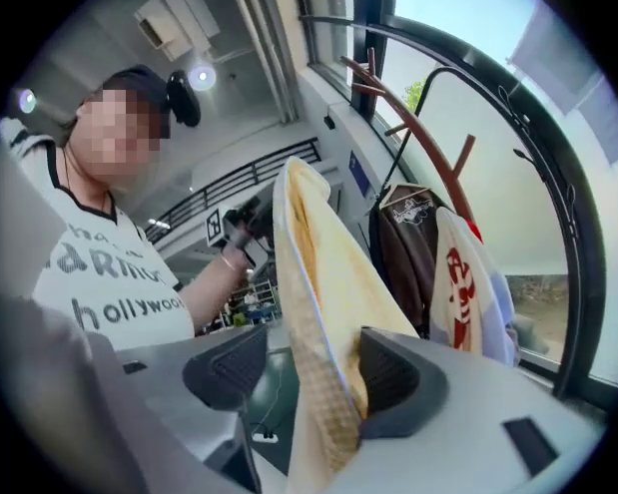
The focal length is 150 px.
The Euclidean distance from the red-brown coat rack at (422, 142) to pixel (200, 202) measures 408 cm.
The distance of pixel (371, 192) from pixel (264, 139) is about 323 cm.
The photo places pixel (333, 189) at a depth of 248 cm.
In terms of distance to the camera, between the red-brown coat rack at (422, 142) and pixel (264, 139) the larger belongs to pixel (264, 139).
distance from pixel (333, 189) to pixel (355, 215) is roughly 61 cm
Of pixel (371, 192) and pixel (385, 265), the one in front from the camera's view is pixel (385, 265).
